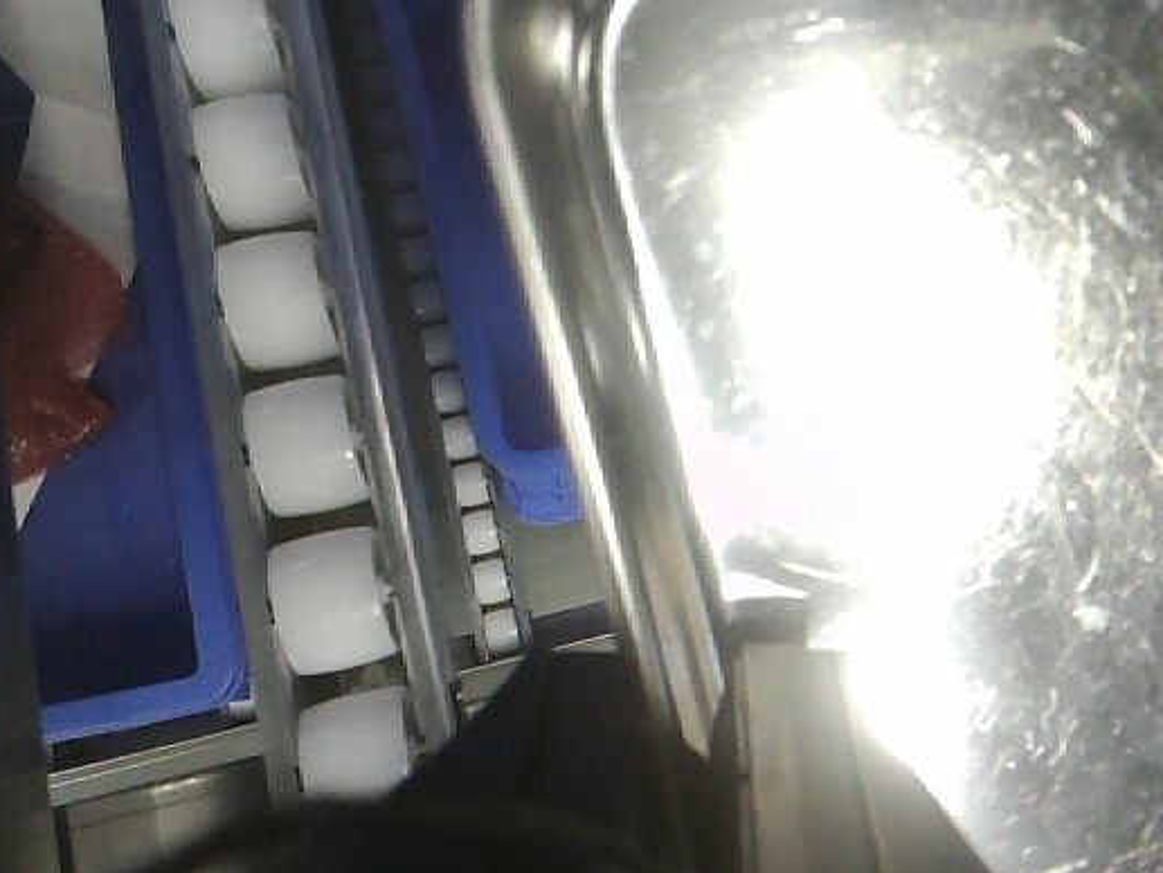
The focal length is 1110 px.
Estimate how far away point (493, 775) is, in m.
0.09
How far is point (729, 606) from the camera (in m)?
0.13
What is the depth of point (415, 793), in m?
0.09
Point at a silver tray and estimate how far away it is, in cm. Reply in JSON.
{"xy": [1146, 565], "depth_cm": 14.6}
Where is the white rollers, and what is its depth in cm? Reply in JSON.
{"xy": [313, 448], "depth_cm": 27.9}
